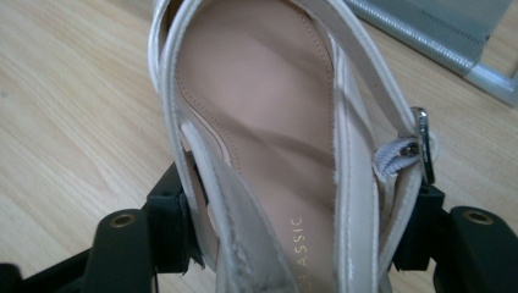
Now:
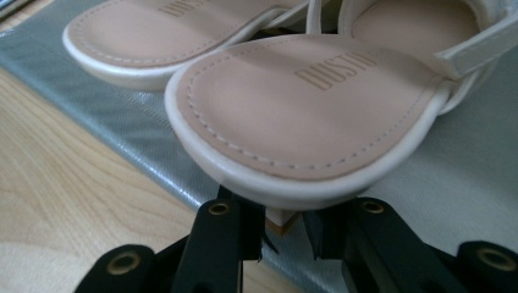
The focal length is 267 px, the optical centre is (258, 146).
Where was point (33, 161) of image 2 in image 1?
out of view
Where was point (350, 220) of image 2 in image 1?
on the gripper
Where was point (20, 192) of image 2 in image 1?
out of view
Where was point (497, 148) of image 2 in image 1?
out of view
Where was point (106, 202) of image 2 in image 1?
out of view
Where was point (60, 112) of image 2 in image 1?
out of view
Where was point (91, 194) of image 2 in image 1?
out of view
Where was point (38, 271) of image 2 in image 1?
out of view
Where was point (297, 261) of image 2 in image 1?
out of view
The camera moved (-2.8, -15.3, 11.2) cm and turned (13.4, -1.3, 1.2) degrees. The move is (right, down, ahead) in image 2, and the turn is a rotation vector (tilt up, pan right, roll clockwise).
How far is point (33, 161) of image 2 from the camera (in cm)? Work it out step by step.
Match in image 1: out of view, so can't triangulate
Depth ≈ 14.3 cm
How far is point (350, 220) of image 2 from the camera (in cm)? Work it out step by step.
Match in image 1: it moves with the camera, so can't triangulate
Depth ≈ 6.8 cm
